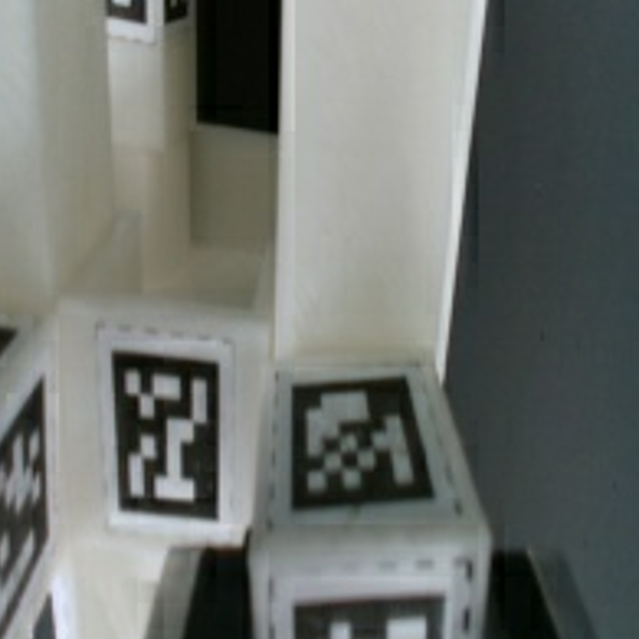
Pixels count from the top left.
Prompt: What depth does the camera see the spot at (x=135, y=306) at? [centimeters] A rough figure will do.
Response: The camera is 10 centimeters from the spot at (x=135, y=306).

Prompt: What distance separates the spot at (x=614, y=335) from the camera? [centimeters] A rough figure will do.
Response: The camera is 20 centimeters from the spot at (x=614, y=335).

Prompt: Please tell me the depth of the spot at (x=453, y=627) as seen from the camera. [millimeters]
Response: Roughly 64 millimeters.

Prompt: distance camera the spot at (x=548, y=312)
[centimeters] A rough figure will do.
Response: Close to 20 centimeters.

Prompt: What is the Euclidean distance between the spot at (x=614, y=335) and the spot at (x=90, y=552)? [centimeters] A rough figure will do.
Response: They're about 19 centimeters apart.

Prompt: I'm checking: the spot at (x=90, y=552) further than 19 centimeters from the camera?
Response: no

